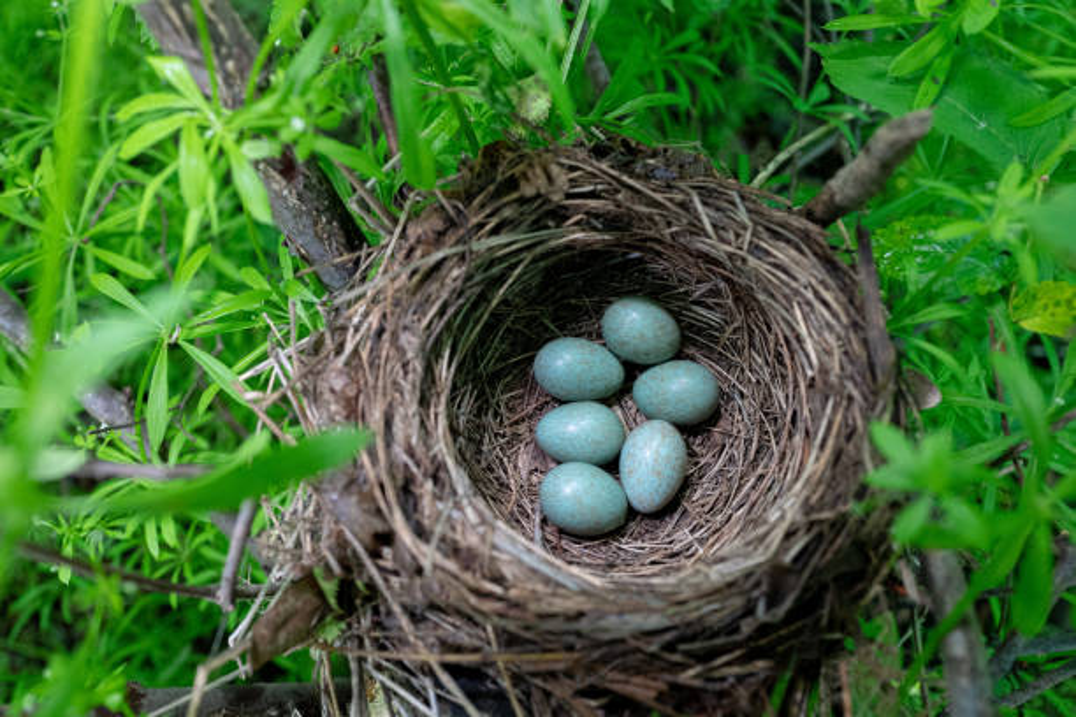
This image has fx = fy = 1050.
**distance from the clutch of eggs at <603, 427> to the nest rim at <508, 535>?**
7.8 centimeters

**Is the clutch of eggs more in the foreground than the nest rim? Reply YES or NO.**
NO

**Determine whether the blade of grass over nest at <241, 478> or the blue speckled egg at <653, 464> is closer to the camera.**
the blade of grass over nest

